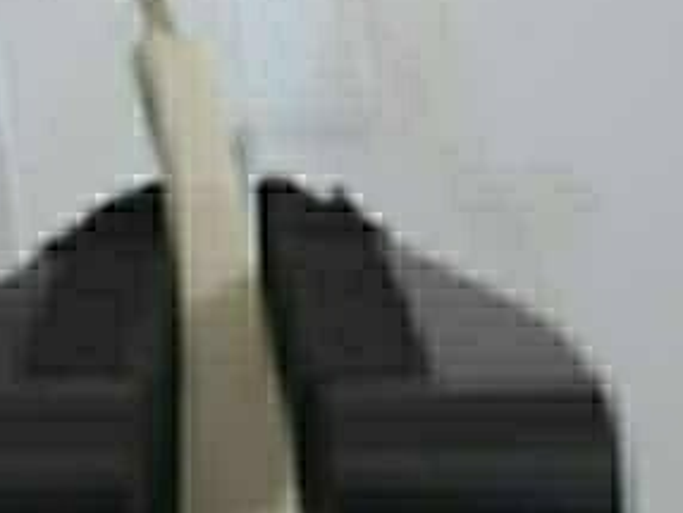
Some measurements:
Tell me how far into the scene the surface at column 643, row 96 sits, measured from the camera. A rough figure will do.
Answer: 1182 millimetres
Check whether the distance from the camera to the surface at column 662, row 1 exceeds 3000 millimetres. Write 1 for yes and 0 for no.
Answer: 0
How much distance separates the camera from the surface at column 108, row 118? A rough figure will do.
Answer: 654 millimetres
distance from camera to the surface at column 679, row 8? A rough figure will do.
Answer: 1165 millimetres
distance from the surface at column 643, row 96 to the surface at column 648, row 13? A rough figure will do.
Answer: 62 millimetres
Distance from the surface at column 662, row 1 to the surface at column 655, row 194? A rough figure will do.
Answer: 144 millimetres
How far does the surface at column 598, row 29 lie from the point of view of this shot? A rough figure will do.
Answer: 1173 millimetres
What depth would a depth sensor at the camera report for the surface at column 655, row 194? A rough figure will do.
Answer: 1198 millimetres
